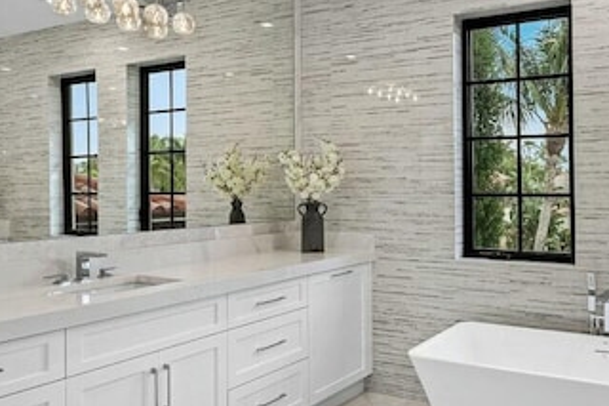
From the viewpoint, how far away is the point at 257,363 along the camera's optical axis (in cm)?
301

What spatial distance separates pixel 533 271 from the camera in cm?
321

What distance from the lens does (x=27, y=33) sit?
2803 mm

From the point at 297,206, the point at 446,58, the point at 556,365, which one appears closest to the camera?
the point at 556,365

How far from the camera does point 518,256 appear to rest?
11.1ft

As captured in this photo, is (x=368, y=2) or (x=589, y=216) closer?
(x=589, y=216)

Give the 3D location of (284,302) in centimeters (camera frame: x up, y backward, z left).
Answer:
(-50, -318, 9)

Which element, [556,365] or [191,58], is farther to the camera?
[191,58]

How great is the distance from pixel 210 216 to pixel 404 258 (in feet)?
3.83

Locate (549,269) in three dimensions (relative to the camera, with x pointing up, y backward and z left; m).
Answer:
(-0.36, -3.16, -1.31)

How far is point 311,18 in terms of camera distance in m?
4.03

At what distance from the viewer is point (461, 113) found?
140 inches

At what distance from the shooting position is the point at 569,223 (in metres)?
3.23

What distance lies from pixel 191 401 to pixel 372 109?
1999 millimetres

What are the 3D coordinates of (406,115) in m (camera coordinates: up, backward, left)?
(0.53, -3.65, -0.62)

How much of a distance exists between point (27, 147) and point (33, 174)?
0.38 ft

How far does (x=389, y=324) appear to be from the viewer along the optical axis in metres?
3.77

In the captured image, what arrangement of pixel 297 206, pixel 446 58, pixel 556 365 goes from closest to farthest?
pixel 556 365
pixel 446 58
pixel 297 206

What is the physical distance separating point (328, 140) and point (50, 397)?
2.31 meters

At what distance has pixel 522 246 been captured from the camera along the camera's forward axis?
11.2ft

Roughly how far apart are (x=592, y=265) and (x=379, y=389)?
5.05ft

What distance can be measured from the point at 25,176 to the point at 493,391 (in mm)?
2162

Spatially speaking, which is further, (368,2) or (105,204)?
(368,2)
